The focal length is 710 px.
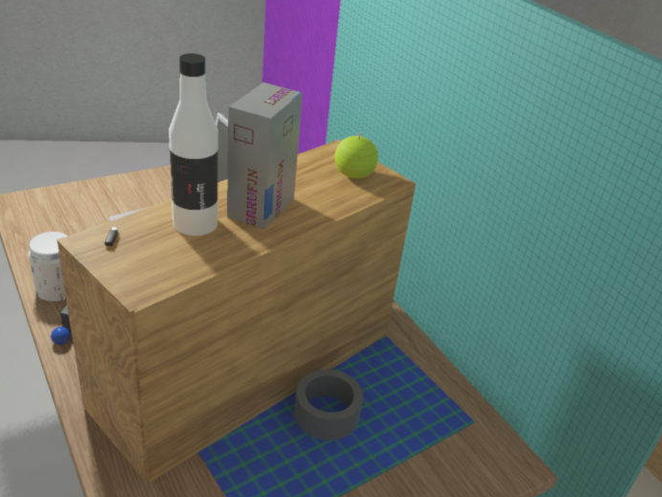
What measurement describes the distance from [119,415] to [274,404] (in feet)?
0.834

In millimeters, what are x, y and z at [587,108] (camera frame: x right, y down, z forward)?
(410, -223, 1134)

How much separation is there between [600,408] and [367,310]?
1.503ft

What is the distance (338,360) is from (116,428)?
38.4cm

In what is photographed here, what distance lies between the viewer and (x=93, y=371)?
38.54 inches

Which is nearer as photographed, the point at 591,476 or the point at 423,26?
the point at 591,476

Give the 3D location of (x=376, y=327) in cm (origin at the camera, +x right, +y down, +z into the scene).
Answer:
(8.0, 13.9, 124.1)

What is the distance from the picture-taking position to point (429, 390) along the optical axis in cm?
118.3

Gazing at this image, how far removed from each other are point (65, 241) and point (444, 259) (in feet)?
2.916

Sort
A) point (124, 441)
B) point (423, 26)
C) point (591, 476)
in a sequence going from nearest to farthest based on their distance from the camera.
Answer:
point (124, 441) < point (591, 476) < point (423, 26)

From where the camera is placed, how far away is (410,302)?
1.721 meters

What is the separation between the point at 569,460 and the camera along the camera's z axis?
4.423ft

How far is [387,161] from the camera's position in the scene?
65.85 inches

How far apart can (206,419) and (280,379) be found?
14.1 centimetres

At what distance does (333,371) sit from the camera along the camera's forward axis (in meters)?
1.130

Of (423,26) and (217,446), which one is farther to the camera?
(423,26)

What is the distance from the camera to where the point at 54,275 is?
1231mm

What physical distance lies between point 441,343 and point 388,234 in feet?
1.986

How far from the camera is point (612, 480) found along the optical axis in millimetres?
1262

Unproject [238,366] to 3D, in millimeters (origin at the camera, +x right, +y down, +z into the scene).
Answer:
(-131, 167, 1001)

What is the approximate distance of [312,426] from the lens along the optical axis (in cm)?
106.6

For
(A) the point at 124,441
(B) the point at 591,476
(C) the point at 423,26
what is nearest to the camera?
(A) the point at 124,441
